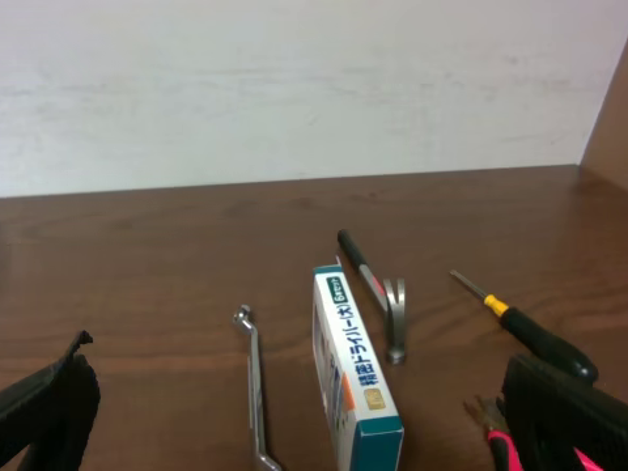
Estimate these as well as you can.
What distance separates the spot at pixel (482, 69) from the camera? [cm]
59.0

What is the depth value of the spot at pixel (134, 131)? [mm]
555

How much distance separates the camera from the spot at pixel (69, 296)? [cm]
38.6

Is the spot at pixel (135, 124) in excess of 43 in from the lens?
No

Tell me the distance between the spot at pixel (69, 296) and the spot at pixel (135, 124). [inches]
10.4

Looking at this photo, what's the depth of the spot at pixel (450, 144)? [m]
0.641

